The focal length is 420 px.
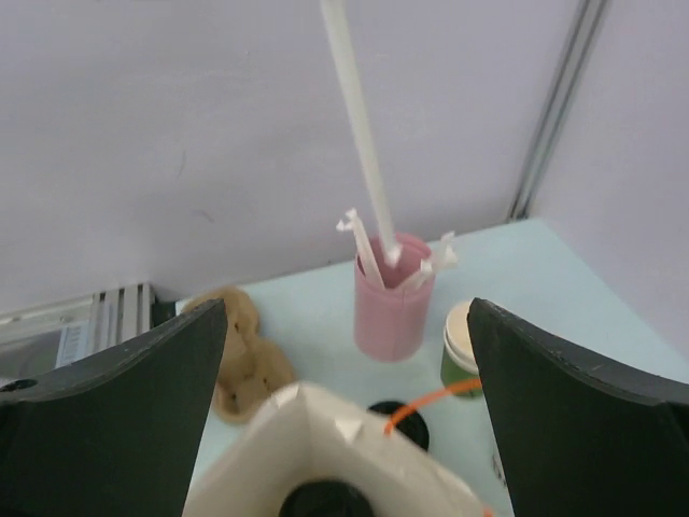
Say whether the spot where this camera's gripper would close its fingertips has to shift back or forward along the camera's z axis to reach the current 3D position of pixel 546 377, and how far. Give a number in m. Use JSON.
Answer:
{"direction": "back", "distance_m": 0.058}

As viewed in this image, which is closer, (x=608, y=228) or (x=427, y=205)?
(x=608, y=228)

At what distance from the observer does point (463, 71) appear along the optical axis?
2.075 ft

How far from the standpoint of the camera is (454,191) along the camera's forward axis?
794mm

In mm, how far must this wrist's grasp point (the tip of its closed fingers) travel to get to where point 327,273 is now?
584

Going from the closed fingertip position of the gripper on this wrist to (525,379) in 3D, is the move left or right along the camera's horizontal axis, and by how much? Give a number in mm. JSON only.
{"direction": "right", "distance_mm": 44}

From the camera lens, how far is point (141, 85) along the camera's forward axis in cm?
50.7

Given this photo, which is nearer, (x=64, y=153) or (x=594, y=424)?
(x=594, y=424)

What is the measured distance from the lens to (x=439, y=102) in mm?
657

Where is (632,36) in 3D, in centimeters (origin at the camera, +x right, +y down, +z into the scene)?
(39.4, -31.3, 57.9)

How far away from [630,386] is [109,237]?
2.283 ft

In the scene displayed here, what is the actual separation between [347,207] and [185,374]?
2.095 ft

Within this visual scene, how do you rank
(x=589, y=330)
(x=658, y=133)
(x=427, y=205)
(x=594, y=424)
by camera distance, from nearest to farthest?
(x=594, y=424)
(x=658, y=133)
(x=589, y=330)
(x=427, y=205)

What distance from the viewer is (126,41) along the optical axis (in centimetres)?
47.1

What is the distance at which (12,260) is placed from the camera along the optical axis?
0.605m

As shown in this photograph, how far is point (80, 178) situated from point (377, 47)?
1.432 feet

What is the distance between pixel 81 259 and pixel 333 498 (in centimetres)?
52.9

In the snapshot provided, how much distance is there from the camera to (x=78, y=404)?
0.070 m

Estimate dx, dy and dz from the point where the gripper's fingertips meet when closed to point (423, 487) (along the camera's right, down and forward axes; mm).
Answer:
(54, 142, 144)

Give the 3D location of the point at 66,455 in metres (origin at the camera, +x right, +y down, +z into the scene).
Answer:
(-0.046, 0.031, 0.067)

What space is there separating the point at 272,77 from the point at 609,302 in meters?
0.630

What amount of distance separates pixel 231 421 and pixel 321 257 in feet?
1.214

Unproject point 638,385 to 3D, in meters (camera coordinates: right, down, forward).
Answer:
(0.053, 0.023, 0.076)

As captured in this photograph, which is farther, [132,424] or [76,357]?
[76,357]

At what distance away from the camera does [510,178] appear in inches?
32.27

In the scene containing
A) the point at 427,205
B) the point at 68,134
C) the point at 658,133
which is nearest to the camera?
the point at 68,134

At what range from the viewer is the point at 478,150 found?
0.745 meters
